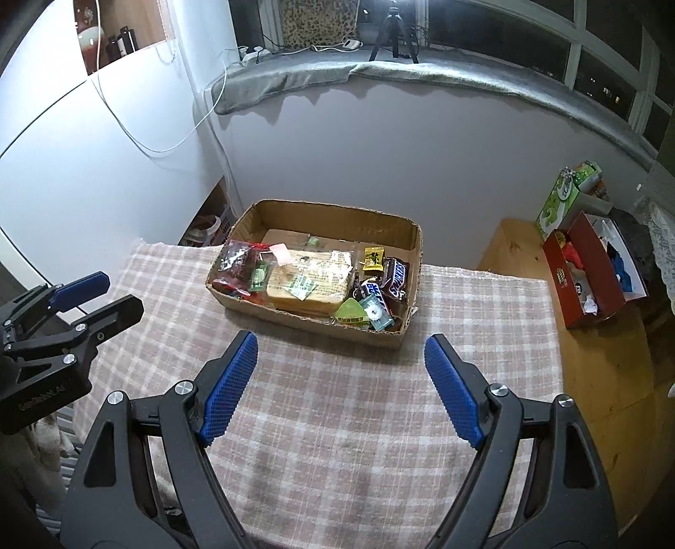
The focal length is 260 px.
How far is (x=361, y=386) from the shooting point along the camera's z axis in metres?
0.283

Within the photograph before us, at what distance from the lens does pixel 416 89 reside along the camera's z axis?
0.500 metres

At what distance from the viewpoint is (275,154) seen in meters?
0.725

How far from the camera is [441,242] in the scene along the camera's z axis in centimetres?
91.0

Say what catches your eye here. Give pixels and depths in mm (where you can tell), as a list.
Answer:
- green carton (561, 199)
- wooden side table (599, 380)
- shallow cardboard box (312, 323): 279 mm
- pink plaid cloth (338, 406): 271 mm
- red bag (236, 264): 322 mm
- large bread pack (312, 279): 326 mm

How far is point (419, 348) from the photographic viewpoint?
30.4 centimetres

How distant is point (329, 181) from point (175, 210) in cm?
47.0

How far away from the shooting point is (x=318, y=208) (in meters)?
0.379

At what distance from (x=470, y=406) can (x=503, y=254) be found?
83.7 cm

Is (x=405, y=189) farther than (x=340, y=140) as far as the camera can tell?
Yes

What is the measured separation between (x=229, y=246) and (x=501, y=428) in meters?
0.349

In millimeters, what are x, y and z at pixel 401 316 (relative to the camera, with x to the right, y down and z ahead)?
(78, 61, 309)

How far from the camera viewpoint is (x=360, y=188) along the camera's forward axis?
2.573ft

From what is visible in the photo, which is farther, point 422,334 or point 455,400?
point 422,334

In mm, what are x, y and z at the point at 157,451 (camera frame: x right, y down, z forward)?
(-250, 255, 222)

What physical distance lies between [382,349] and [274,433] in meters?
0.167

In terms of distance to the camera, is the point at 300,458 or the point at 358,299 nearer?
the point at 300,458

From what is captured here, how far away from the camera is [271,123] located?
637mm
